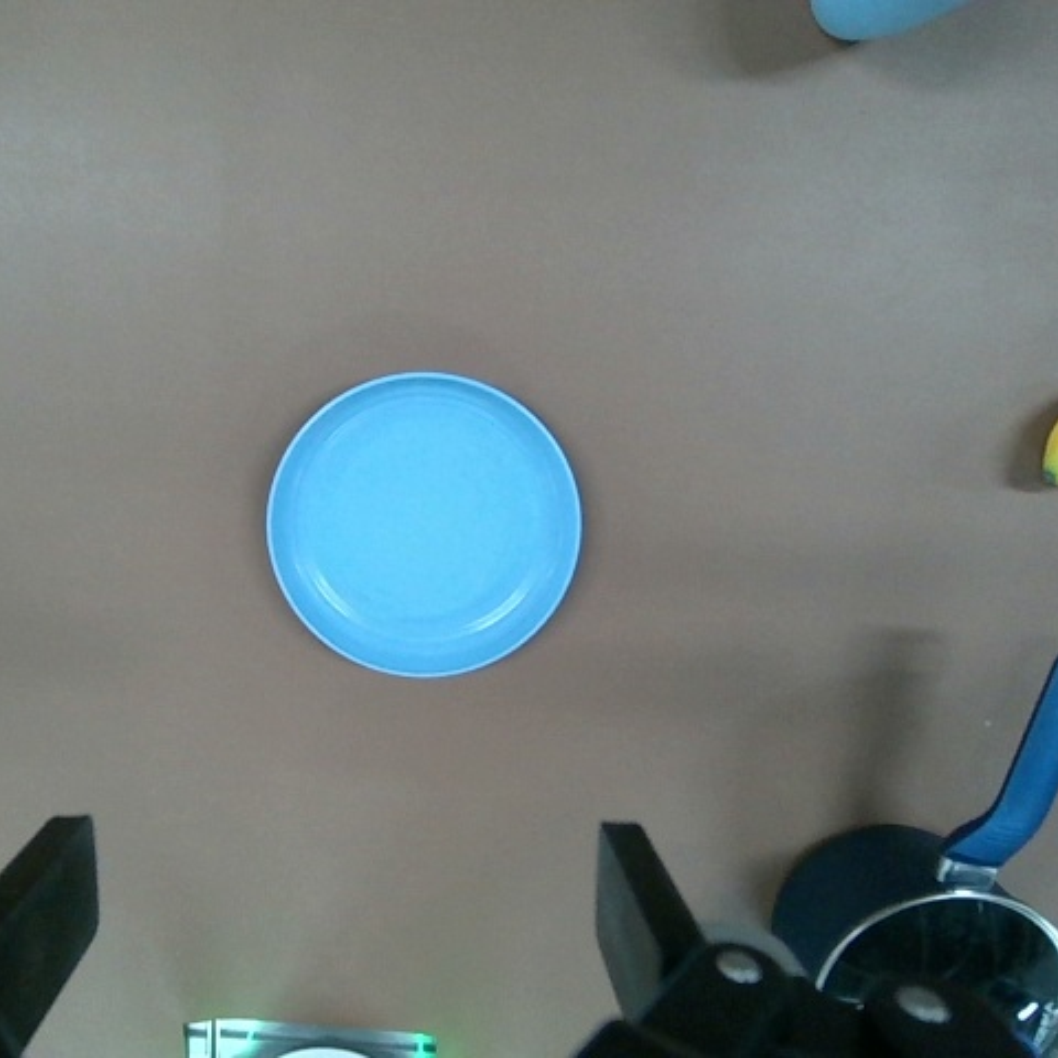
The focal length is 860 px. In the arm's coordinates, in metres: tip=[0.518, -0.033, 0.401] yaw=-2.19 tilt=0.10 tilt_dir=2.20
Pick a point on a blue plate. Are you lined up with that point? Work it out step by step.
Blue plate: pixel (426, 527)
Spot straight below the gripper: (408, 493)
Error right in the picture ≈ 0.012 m
Error up in the picture ≈ -0.022 m
Picture right, in the arm's axes = (cos(yaw), sin(yaw)) = (cos(-2.19), sin(-2.19)) = (-0.580, -0.814)
Picture up, in the arm's axes = (-sin(yaw), cos(yaw)) = (0.814, -0.580)
Move = error right · picture right + error up · picture up = 0.012 · (-0.580, -0.814) + (-0.022) · (0.814, -0.580) = (-0.025, 0.003) m
Target = tip + move = (0.518, -0.033) + (-0.025, 0.003) = (0.493, -0.030) m
Distance to move = √((-0.025)² + 0.003²) = 0.025 m
Lined up (within 0.02 m)? 0.025 ≥ 0.02, so no
